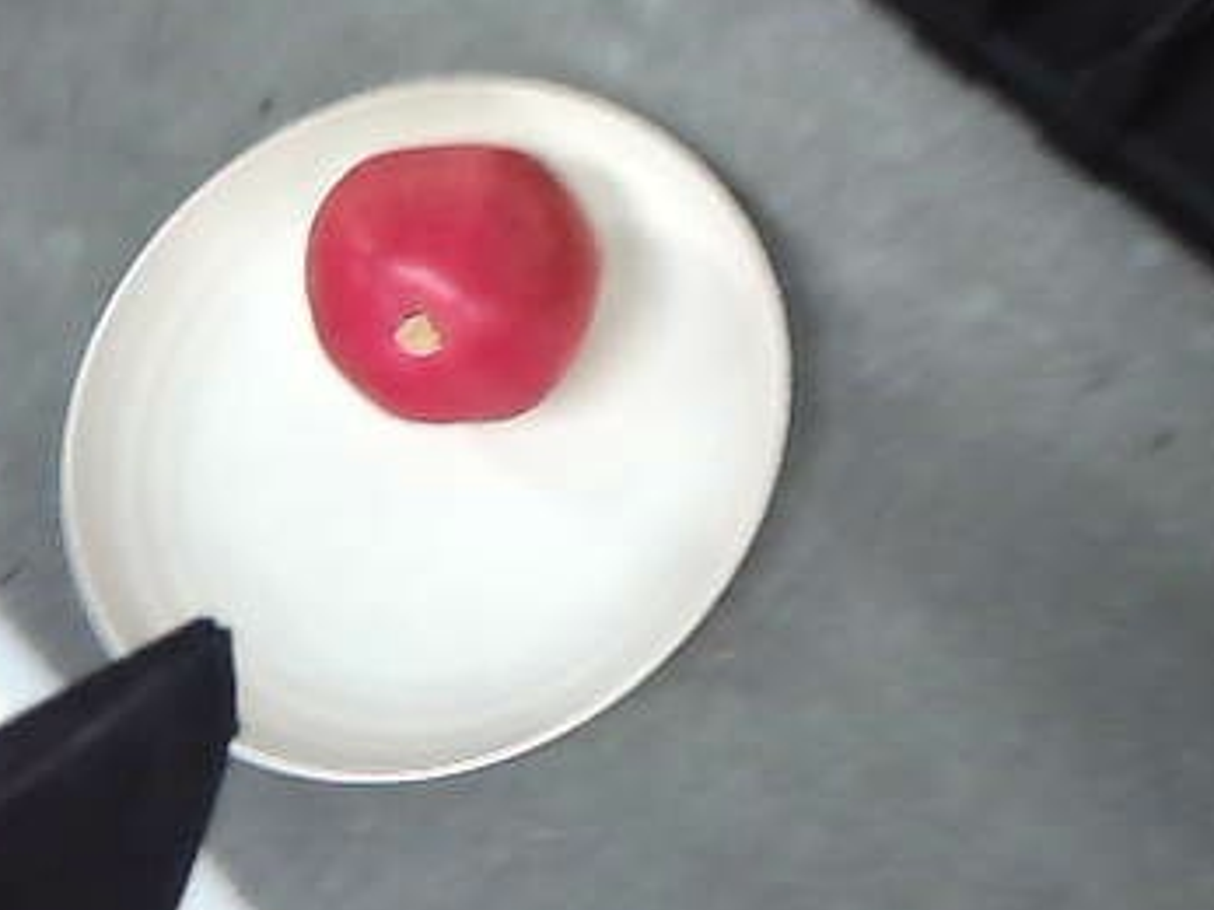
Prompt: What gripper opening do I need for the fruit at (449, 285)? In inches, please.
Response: roughly 2.9 in

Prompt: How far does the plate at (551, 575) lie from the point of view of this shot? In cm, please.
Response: It's roughly 44.0 cm from the lens.

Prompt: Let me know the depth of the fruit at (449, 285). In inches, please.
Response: About 15.4 in from the camera.

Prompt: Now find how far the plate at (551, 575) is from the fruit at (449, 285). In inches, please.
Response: Around 3.8 in.

